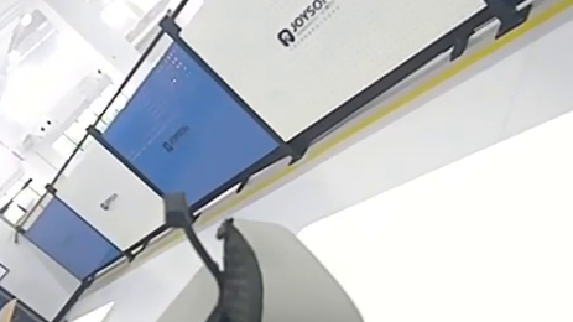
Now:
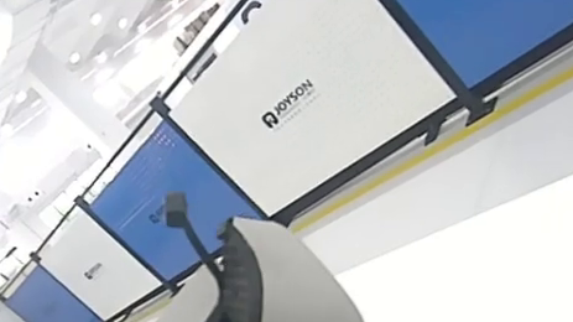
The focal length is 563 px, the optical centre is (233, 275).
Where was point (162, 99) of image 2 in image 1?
[172, 18]
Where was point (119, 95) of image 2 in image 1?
[128, 15]
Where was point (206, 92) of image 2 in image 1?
[218, 8]
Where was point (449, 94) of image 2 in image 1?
[479, 3]
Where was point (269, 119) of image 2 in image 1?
[285, 37]
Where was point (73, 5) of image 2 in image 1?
out of view
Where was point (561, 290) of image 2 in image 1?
out of view
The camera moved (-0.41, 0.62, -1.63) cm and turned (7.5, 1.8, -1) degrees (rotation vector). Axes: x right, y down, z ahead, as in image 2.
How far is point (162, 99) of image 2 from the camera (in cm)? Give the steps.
Same point in image 1: (172, 18)
Lens distortion: small
Corrected for the turn = (172, 18) rotated by (-7.5, -1.8, 1) degrees = (161, 101)
Shift in y = 101 − 99 = 2 px, too small to triangulate
Depth by eye ≈ 308.6 cm
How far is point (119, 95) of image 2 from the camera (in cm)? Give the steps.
Same point in image 1: (128, 15)
Lens distortion: small
Corrected for the turn = (128, 15) rotated by (-7.5, -1.8, 1) degrees = (119, 97)
Shift in y = 97 − 95 = 2 px, too small to triangulate
Depth by eye ≈ 773.4 cm
